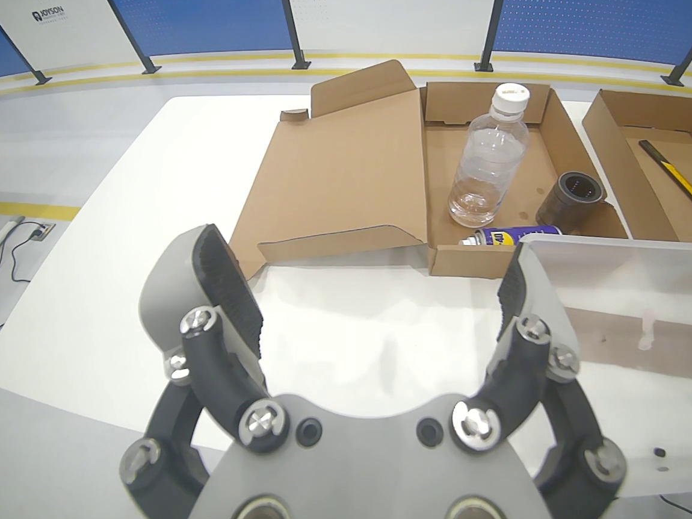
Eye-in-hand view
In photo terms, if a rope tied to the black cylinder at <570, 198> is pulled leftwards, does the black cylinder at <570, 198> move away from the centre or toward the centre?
Toward the centre
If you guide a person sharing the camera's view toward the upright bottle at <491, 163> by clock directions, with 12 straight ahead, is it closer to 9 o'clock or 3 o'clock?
3 o'clock
